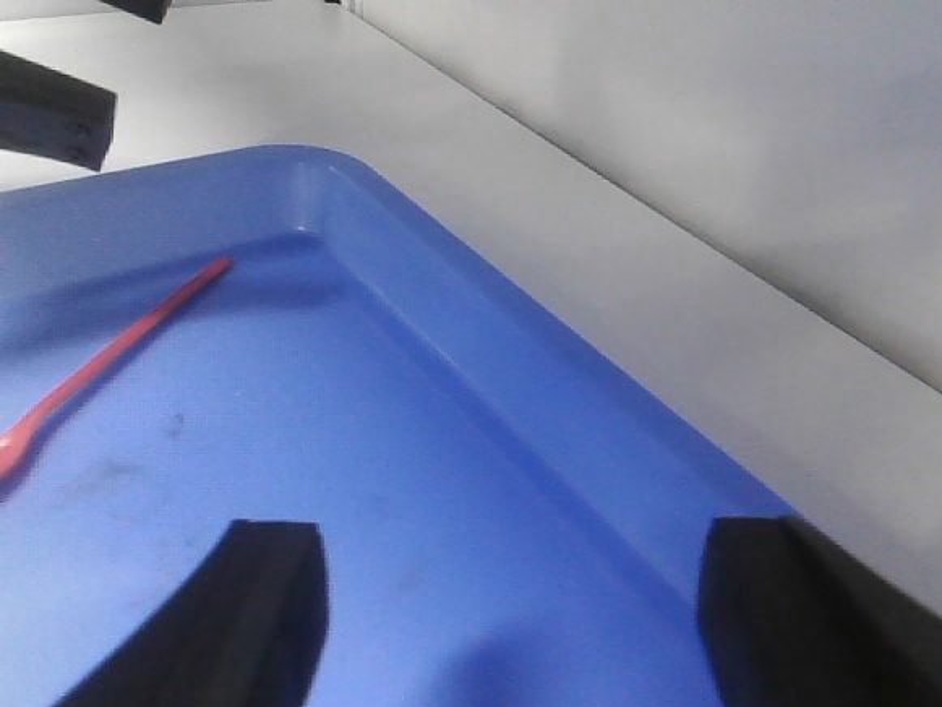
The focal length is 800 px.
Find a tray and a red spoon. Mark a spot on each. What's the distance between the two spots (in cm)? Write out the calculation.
Tray: at (513, 503), depth ≈ 24.0 cm
Red spoon: at (17, 441), depth ≈ 23.1 cm
Gap in the image plane ≈ 14.3 cm
Depth gap = 24.0 − 23.1 = 0.9 cm
Total distance = √(gap in the image plane² + depth gap²) = √(14.3² + 0.9²) = 14.3 cm
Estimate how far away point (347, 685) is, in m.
0.190
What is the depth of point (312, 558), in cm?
10.1
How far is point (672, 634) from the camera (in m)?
0.213
